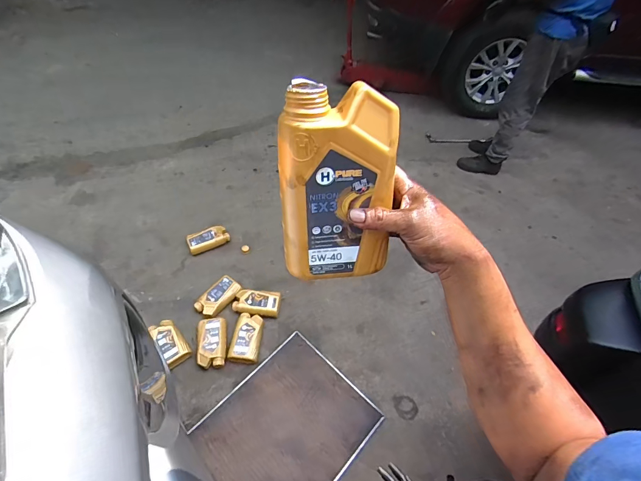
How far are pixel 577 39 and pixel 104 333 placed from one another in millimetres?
2314

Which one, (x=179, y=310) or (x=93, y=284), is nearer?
(x=93, y=284)

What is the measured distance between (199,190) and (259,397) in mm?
1365

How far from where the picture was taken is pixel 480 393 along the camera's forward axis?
349 mm

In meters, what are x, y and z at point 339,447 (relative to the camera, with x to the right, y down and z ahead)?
(0.073, 0.793, 1.305)

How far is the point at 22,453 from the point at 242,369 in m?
1.171

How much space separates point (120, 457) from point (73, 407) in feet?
0.257

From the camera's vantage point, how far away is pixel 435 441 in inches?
51.99

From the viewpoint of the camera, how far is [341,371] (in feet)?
4.866

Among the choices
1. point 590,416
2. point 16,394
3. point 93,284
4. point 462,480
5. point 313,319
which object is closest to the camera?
point 590,416

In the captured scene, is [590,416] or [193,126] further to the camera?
[193,126]

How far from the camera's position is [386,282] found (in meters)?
1.768

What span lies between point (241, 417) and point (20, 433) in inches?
43.97

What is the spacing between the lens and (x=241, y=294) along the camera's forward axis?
1.621 meters

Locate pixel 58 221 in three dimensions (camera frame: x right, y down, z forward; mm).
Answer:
(-1560, -110, 2027)

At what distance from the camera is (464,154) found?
100.50 inches

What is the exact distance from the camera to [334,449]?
1.297 m

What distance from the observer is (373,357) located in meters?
1.534

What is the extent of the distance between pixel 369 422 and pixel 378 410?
0.060 meters

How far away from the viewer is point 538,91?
6.157ft

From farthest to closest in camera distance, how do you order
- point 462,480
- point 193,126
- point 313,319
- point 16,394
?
point 193,126 > point 313,319 > point 462,480 > point 16,394

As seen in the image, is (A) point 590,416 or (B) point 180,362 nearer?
(A) point 590,416

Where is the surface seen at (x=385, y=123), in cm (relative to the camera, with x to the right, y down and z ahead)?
(5.9, -10.6, 31.0)
